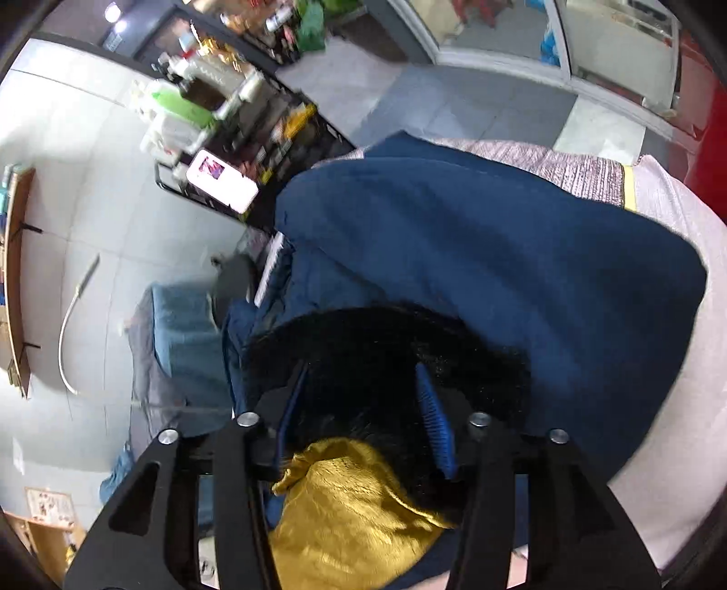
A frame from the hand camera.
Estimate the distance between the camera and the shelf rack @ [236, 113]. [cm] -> 45.7 cm
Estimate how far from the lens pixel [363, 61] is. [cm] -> 159.7 cm
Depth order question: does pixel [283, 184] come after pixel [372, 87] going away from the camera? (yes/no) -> no
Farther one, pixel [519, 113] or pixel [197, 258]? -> pixel [197, 258]
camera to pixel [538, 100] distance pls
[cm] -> 82.6 cm
